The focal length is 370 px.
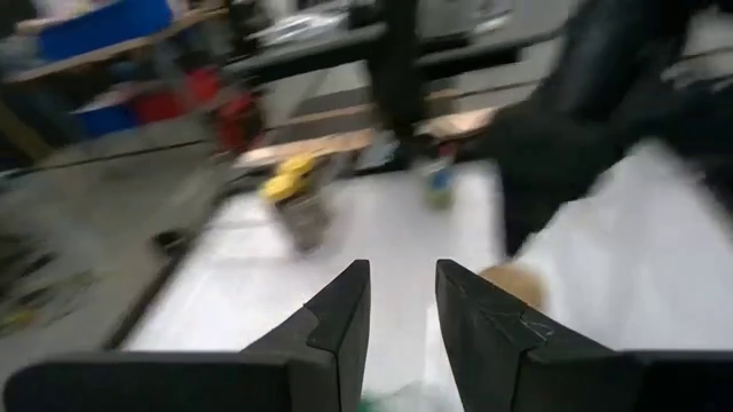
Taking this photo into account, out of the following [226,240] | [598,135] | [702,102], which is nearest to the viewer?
[598,135]

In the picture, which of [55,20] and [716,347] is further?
[55,20]

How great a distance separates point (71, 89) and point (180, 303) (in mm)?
3762

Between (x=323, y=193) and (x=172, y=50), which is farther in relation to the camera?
(x=172, y=50)

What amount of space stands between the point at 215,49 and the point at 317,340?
366.9cm

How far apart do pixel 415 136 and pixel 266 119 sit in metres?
2.989

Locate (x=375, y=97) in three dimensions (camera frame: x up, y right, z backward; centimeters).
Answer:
(17.1, 0.8, -56.6)

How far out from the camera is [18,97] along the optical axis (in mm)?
3449

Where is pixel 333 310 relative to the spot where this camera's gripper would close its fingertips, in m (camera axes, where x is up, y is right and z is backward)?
(-0.001, -0.017, 0.036)

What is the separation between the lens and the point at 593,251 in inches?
16.30

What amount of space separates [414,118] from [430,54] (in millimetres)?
430

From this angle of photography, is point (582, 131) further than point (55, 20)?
No

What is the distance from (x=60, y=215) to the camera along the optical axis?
3.077 meters

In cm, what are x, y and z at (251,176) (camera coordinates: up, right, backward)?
(6.6, -23.9, -74.9)

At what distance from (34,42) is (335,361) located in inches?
147.86

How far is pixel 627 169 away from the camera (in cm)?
50.0

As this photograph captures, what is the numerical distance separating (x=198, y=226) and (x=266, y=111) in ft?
9.983

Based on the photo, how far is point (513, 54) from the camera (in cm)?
86.3

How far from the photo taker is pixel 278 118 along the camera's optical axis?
3.288m

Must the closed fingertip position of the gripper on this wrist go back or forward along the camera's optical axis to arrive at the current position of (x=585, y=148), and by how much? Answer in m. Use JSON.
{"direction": "forward", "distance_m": 0.056}

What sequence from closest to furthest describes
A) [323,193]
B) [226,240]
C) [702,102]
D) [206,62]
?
[702,102]
[323,193]
[226,240]
[206,62]

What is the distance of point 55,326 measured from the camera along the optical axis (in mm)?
1892

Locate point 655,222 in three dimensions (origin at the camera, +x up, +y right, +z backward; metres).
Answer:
(-0.015, 0.329, -0.422)

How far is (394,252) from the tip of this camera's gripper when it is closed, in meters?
0.390

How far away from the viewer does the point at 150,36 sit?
101.40 inches

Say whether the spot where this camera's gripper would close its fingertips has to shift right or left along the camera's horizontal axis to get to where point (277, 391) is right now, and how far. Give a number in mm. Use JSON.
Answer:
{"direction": "left", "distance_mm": 19}

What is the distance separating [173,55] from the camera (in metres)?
3.248
